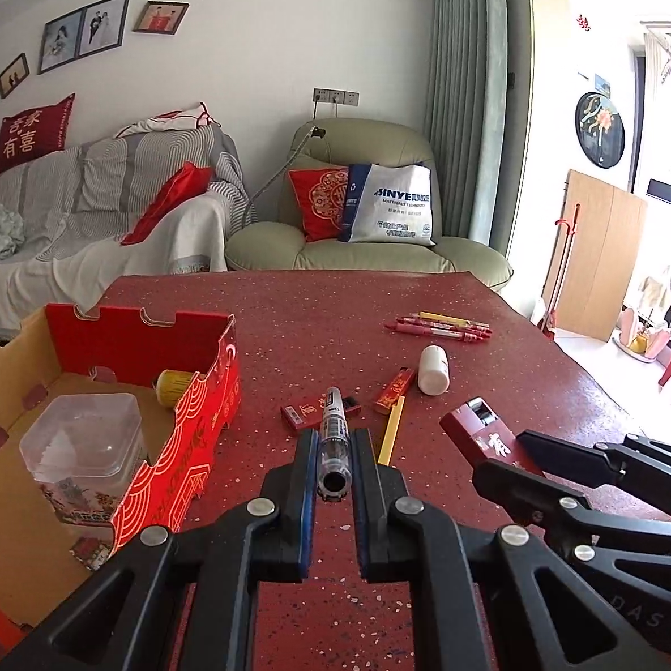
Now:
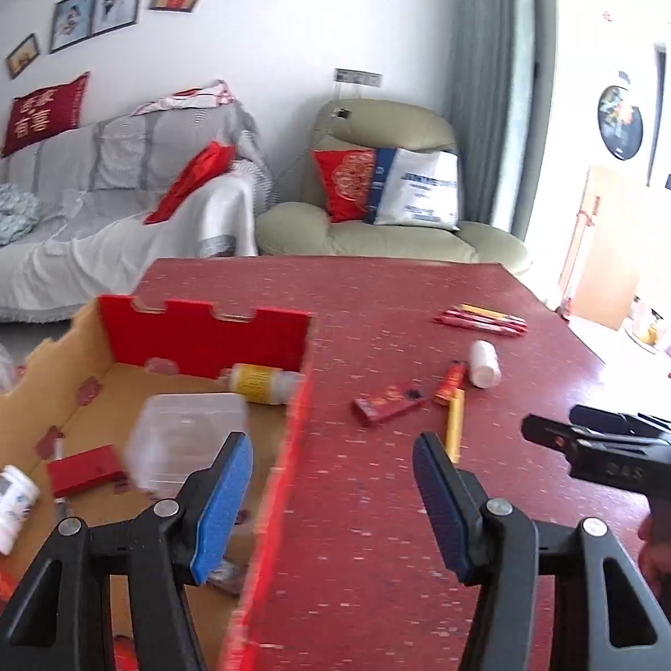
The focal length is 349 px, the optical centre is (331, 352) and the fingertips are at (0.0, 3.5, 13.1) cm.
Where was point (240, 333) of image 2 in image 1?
[165, 338]
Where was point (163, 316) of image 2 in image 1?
[100, 323]
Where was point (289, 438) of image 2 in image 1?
[176, 437]
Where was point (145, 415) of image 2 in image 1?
[46, 414]
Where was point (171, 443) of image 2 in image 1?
[68, 439]
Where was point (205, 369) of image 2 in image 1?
[139, 377]
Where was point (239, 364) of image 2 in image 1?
[166, 370]
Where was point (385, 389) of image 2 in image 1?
[319, 397]
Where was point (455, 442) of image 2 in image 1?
[390, 450]
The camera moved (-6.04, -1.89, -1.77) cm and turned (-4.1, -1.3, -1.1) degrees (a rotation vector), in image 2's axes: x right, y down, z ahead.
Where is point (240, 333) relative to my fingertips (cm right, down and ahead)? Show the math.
Same point in image 1: (165, 338)
Lens distortion: too large to triangulate
Depth by eye: about 31.6 cm
Right of the camera: about -8.4 cm
Down from the camera: about -1.8 cm
From the fingertips = (right, down, depth) - fingertips = (-8.4, -1.8, 31.6) - (0.0, 3.5, 13.1) = (-8.4, -5.3, 18.5) cm
Between the fingers? no
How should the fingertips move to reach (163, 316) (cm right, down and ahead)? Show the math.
Same point in image 1: (100, 323)
Lens distortion: too large to triangulate
Depth by eye: about 31.6 cm
Right of the camera: about -16.6 cm
Down from the camera: about -3.6 cm
From the fingertips = (right, down, depth) - fingertips = (-16.6, -3.6, 31.6) - (0.0, 3.5, 13.1) = (-16.6, -7.1, 18.5) cm
Between the fingers? no
